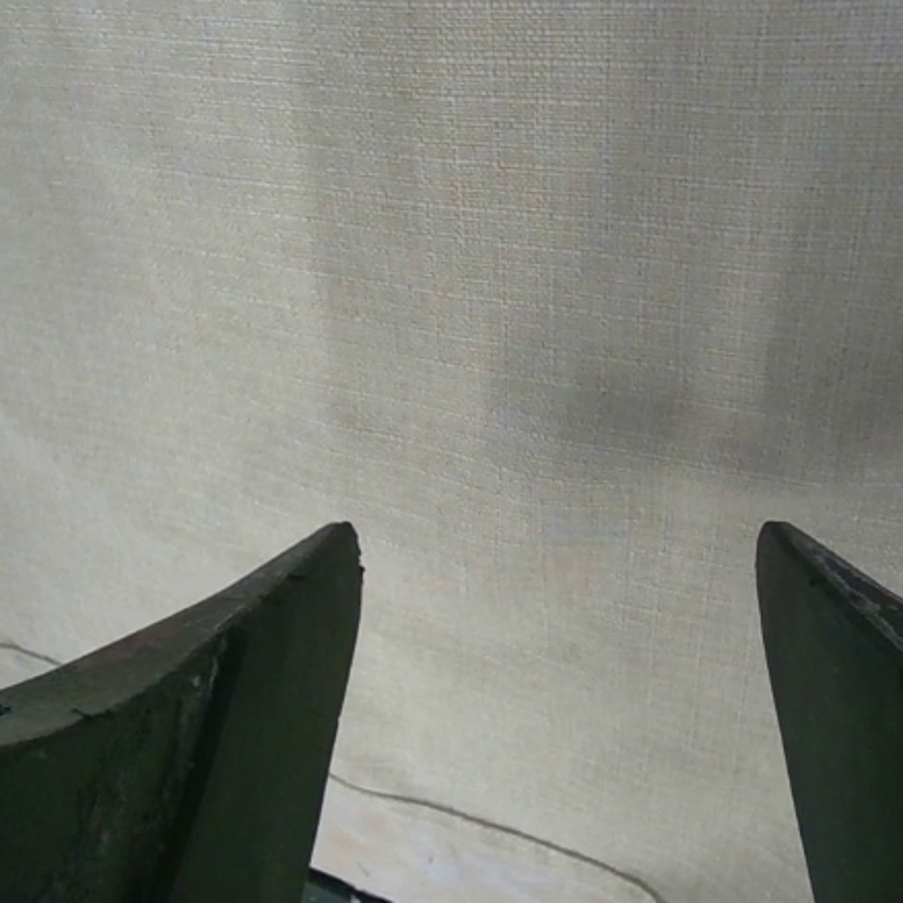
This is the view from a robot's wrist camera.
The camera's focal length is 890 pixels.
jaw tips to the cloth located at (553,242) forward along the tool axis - 5 cm
